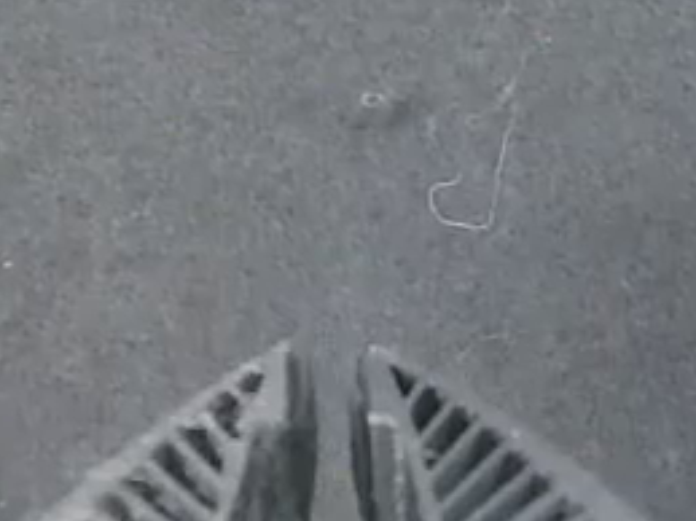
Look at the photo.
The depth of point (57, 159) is 20 cm.
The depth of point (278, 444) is 12 cm.
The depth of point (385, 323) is 19 cm.
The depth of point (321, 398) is 18 cm.
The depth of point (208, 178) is 20 cm.
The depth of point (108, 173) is 20 cm.
